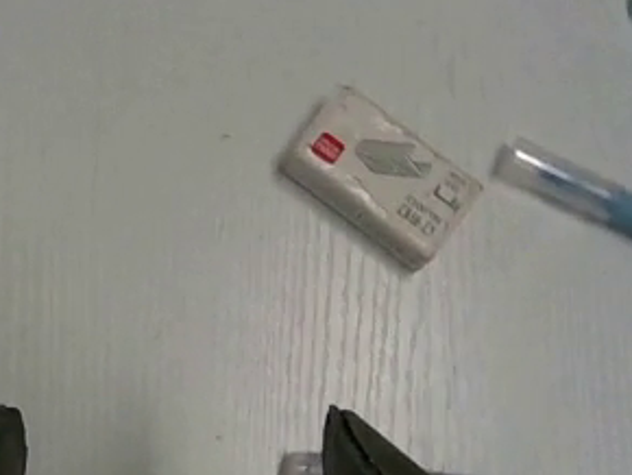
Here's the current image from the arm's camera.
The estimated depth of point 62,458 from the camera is 243 millimetres.
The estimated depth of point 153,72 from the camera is 281 millimetres.
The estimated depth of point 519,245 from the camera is 289 millimetres.
